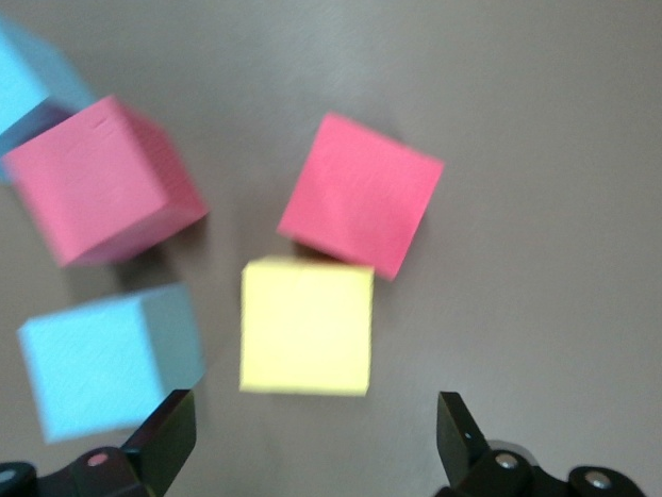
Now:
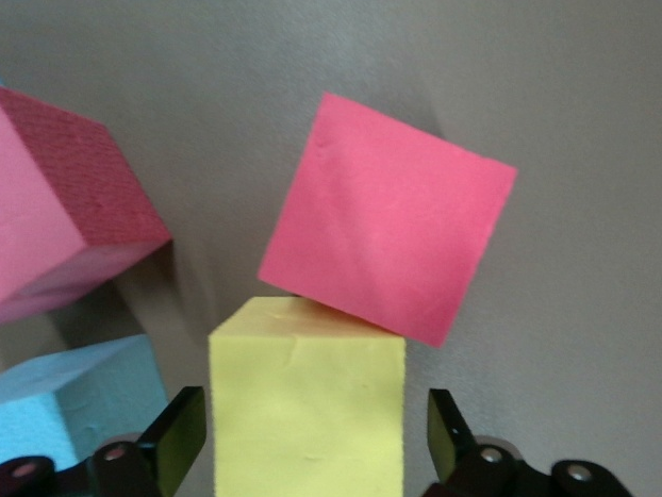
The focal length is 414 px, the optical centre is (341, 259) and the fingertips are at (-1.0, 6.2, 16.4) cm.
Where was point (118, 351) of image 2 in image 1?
[168, 292]
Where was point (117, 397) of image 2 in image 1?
[166, 327]
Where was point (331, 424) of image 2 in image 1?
[322, 327]
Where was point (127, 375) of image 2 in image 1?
[174, 307]
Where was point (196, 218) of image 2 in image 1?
[226, 199]
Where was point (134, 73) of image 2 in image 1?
[186, 95]
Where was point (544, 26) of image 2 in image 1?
[476, 75]
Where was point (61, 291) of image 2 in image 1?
[133, 242]
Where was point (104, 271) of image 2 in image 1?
[162, 232]
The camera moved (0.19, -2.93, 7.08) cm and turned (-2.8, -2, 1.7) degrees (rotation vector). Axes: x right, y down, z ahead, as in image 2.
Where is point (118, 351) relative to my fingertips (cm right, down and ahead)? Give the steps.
Same point in image 1: (168, 292)
Lens distortion: small
With the camera's turn undone = (168, 292) rotated by (2.8, 2, -1.7) degrees = (186, 276)
Disparity in y = 276 − 351 = -75 px
Pixels from centre = 276 − 259 = 17 px
Depth = (focal length × move down − pixels from centre × move ahead) / disparity = (414 × (-2.93) − 17 × 7.08) / (-75) = (-1213.02 − 120.36) / (-75) = -1333.38 / (-75) = 17.8 cm
Right of the camera = (x − centre x) × depth / focal length = (118 − 341) × 17.8 / 414 = -9.6 cm
Down from the camera = (y − centre y) × depth / focal length = (351 − 259) × 17.8 / 414 = 4.0 cm
From the fingertips = (right, down, depth) − fingertips = (-9.6, 4.0, 17.8) − (-1.0, 6.2, 16.4) = (-8.6, -2.2, 1.4) cm
Would the fingertips close on that exact spot? no
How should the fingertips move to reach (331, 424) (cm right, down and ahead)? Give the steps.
Same point in image 1: (322, 327)
Lens distortion: small
With the camera's turn undone = (322, 327) rotated by (2.8, 2, -1.7) degrees = (338, 307)
Disparity in y = 307 − 424 = -117 px
Pixels from centre = 307 − 259 = 48 px
Depth = (focal length × move down − pixels from centre × move ahead) / disparity = (414 × (-2.93) − 48 × 7.08) / (-117) = (-1213.02 − 339.84) / (-117) = -1552.86 / (-117) = 13.3 cm
Right of the camera = (x − centre x) × depth / focal length = (331 − 341) × 13.3 / 414 = -0.3 cm
Down from the camera = (y − centre y) × depth / focal length = (424 − 259) × 13.3 / 414 = 5.3 cm
From the fingertips = (right, down, depth) − fingertips = (-0.3, 5.3, 13.3) − (-1.0, 6.2, 16.4) = (0.7, -0.9, -3.1) cm
Would the fingertips close on that exact spot? maybe
